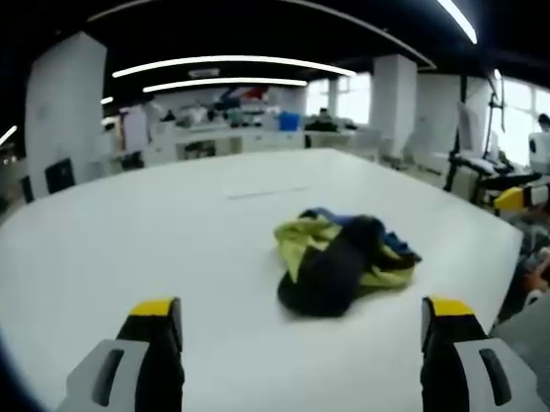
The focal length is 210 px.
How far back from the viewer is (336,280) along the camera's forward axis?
0.215 meters

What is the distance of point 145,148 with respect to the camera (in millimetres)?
1873

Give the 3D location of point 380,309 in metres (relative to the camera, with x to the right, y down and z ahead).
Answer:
(0.127, 0.128, 0.212)

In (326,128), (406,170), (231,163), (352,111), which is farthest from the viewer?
(352,111)

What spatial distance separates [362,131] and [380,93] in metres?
2.252

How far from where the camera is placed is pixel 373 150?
2.535m

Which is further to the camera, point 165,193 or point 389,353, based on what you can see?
point 165,193

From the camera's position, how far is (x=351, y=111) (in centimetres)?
494.1

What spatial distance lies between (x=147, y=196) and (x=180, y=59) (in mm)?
4766

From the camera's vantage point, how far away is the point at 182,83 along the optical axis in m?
5.008

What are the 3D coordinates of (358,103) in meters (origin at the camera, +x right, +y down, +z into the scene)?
(2.109, -2.720, 4.677)

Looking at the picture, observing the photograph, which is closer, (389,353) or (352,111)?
(389,353)

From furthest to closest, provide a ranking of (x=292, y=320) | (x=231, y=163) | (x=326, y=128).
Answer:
(x=326, y=128), (x=231, y=163), (x=292, y=320)

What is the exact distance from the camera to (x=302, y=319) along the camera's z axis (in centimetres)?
21.2

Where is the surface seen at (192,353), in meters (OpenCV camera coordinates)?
(-0.092, 0.152, 0.167)

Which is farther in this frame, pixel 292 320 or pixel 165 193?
pixel 165 193

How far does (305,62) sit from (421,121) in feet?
10.414

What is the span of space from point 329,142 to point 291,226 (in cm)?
311.9

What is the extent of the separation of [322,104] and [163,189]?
619.8 centimetres

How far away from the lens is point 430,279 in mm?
241

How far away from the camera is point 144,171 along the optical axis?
90.4 centimetres

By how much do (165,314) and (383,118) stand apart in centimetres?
476.0

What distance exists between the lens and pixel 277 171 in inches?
30.47
